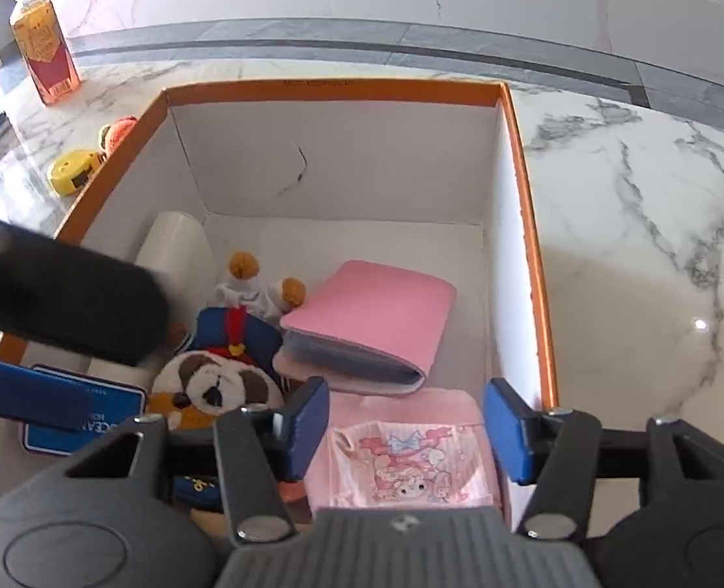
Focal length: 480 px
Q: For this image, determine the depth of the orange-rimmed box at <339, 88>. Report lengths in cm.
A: I'd estimate 26.2 cm.
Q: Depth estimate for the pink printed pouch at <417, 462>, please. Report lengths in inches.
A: Approximately 7.3 in.
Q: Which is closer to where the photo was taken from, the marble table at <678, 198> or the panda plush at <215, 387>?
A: That's the panda plush.
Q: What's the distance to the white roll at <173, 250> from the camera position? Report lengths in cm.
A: Its depth is about 26.5 cm.
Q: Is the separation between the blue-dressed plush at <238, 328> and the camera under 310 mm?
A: Yep.
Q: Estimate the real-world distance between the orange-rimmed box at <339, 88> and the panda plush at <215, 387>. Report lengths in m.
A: Close to 0.174 m.
